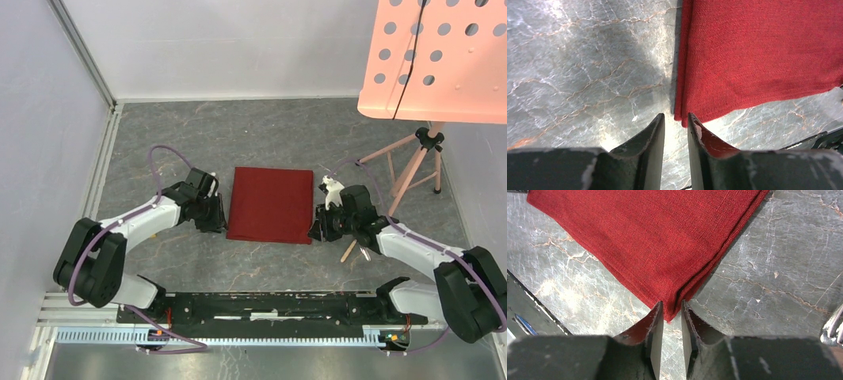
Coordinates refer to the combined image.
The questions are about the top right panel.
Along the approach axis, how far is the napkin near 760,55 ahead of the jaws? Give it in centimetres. 5.9 centimetres
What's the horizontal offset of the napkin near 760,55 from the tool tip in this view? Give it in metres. right by 0.086 metres
